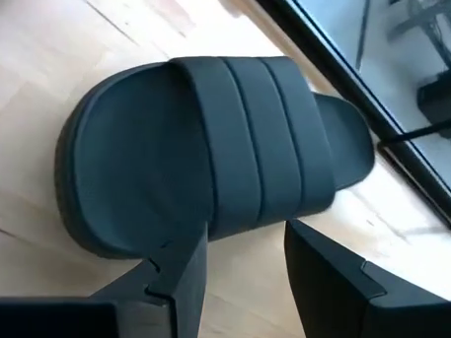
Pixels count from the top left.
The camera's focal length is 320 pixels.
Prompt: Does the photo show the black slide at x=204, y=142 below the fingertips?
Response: No.

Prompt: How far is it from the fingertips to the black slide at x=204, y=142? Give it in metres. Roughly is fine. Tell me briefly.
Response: The black slide at x=204, y=142 sits 0.05 m from the gripper's fingertips.

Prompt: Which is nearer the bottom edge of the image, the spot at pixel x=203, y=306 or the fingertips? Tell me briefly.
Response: The spot at pixel x=203, y=306 is nearer the bottom of the image than the fingertips.

